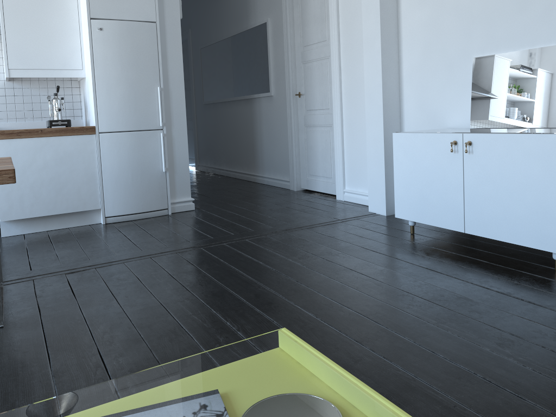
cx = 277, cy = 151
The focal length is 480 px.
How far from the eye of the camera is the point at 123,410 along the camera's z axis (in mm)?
7905

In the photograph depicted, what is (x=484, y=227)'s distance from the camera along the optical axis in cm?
281

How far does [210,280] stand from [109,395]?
5.87 metres

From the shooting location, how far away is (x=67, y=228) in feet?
13.7

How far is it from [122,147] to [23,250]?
1.20 metres

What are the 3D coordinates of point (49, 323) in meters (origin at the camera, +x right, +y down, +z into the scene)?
(-1.04, 0.78, 2.17)

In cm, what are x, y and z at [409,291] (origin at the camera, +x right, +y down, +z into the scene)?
(64, 69, 234)

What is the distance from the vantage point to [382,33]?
3962 millimetres

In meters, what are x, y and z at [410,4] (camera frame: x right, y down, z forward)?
(1.08, -1.20, 3.91)

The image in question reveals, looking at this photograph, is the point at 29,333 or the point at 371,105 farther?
the point at 371,105

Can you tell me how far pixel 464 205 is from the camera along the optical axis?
9.60 ft

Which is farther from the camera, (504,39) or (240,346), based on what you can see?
(240,346)

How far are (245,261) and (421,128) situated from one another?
6.19 ft

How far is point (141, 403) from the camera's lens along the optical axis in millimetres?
7992

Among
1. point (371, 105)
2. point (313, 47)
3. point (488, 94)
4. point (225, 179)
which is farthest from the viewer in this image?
point (225, 179)

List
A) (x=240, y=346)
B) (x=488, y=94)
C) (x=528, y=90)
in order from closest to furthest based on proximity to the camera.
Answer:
(x=528, y=90), (x=488, y=94), (x=240, y=346)

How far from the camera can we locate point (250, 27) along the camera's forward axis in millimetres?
6312

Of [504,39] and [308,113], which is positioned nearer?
[504,39]

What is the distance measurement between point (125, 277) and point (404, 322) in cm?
160

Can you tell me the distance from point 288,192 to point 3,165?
11.8ft

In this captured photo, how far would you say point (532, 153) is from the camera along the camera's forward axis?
2.52m

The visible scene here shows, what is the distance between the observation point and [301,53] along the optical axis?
546cm

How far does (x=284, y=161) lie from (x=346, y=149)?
126 cm
